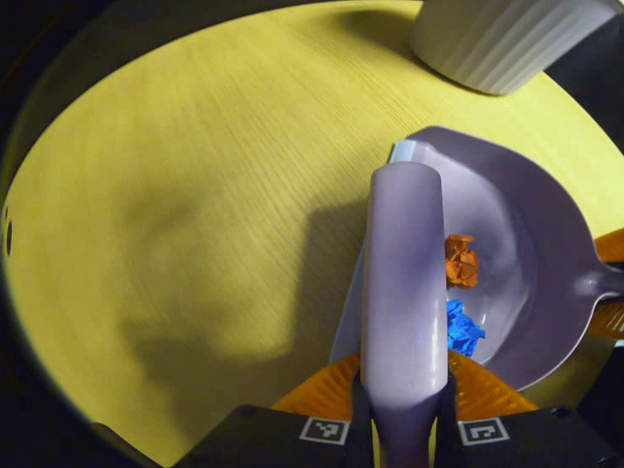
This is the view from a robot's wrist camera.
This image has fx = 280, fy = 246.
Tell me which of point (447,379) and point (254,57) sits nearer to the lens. point (447,379)
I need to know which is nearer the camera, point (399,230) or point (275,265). point (399,230)
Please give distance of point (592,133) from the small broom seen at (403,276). approx. 13.8 inches
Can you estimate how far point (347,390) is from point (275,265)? approx. 4.3 inches
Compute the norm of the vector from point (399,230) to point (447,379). approx. 3.1 inches
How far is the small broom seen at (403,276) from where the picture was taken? approx. 4.2 inches
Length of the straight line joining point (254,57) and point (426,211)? approx. 11.5 inches
